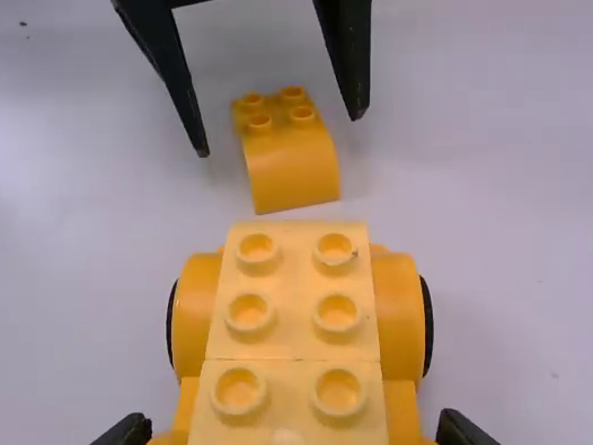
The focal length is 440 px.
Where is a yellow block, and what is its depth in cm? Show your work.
Location: (288, 147)
Endpoints: (244, 158), (331, 137)
Size in pixels = √((331 − 244)² + (158 − 137)²) = 89 px
True size ≈ 3.2 cm
Distance = focal length × true size ÷ size in pixels = 440 × 3.2 ÷ 89 = 15.8 cm
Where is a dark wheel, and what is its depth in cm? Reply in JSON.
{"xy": [423, 284], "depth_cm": 10.3}
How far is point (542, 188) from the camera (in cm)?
16.3
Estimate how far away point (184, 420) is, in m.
0.08
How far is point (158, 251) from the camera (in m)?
0.15
